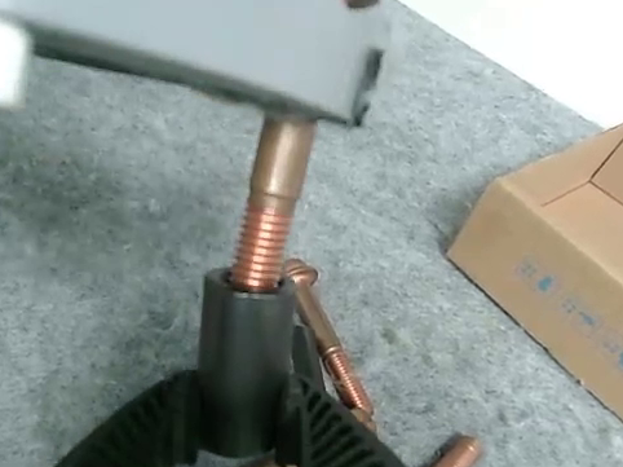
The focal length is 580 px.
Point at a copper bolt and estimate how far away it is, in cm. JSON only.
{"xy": [349, 387], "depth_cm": 22.5}
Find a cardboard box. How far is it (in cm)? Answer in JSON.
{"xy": [561, 241], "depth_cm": 23.9}
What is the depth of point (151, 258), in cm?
25.7
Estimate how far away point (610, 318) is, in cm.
23.4
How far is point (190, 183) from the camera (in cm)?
29.5
